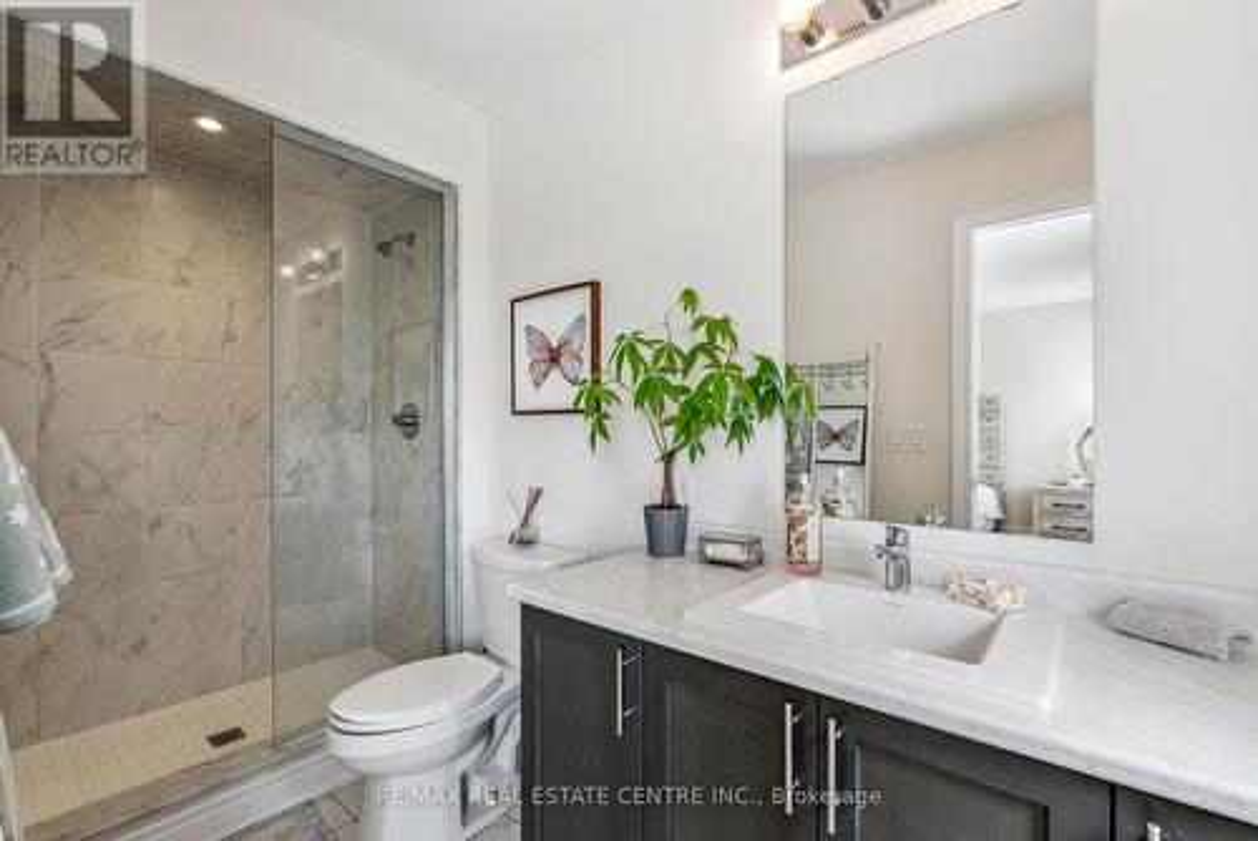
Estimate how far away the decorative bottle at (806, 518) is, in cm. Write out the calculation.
Opposite edges: (803, 473), (803, 575)
Actual size ~ 23.4 cm
Apparent size = 575 - 473 = 102 px
Focal length ~ 570 px
Depth = focal length * actual size / apparent size = 570 * 23.4 / 102 = 130.8 cm
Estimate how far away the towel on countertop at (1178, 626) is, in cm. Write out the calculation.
Opposite edges: (1106, 609), (1248, 648)
Actual size ~ 23.0 cm
Apparent size = sqrt((1248 - 1106)**2 + (648 - 609)**2) = 147 px
Depth = focal length * actual size / apparent size = 570 * 23.0 / 147 = 89.2 cm
